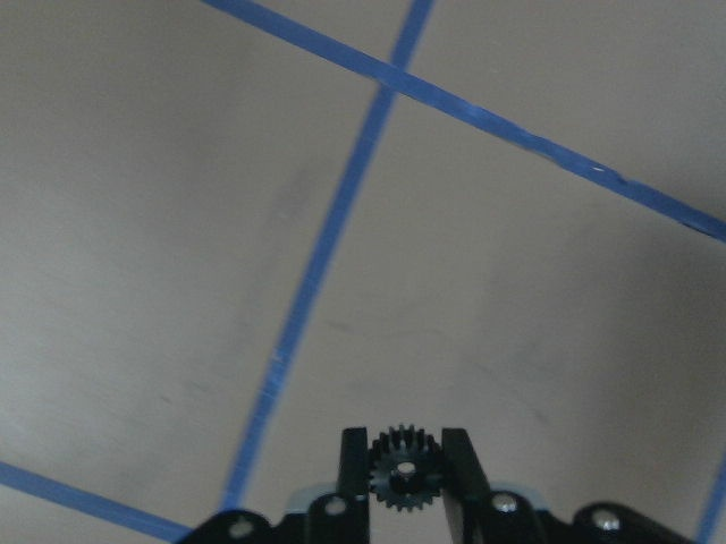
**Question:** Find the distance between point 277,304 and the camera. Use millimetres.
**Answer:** 250 mm.

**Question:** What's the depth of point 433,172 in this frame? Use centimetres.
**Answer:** 25.4 cm.

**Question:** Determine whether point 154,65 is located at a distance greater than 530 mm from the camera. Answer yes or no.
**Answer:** No.

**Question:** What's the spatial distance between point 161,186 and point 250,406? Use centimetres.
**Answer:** 11.1 cm.

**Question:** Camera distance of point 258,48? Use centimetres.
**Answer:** 24.3 cm.

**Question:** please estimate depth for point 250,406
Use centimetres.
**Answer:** 25.2 cm.

